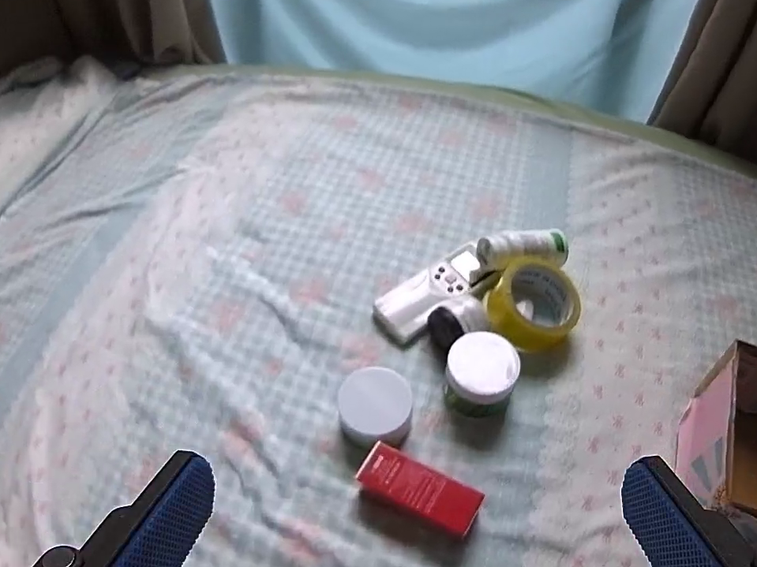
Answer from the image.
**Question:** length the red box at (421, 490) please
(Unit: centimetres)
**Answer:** Around 10.7 cm long.

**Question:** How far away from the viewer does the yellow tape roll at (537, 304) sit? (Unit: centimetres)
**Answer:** 55.9 cm, roughly.

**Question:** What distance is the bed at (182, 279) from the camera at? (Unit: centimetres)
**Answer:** The camera is 56.1 cm from the bed at (182, 279).

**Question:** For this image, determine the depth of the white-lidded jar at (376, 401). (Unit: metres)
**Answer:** The white-lidded jar at (376, 401) sits about 0.450 m away.

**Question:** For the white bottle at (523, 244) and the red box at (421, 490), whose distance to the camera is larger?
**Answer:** The white bottle.

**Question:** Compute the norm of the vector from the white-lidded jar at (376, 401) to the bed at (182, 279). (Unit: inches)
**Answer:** Roughly 12.1 in in a straight line.

